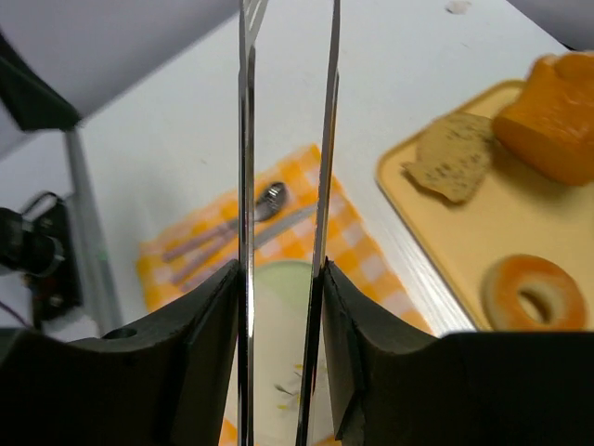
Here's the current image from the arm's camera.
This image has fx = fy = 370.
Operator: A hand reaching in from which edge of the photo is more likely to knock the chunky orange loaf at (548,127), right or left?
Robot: right
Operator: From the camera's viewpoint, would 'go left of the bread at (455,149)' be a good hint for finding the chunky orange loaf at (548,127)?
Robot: no
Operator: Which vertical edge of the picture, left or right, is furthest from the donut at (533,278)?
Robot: left
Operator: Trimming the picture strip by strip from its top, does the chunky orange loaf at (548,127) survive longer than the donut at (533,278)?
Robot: no
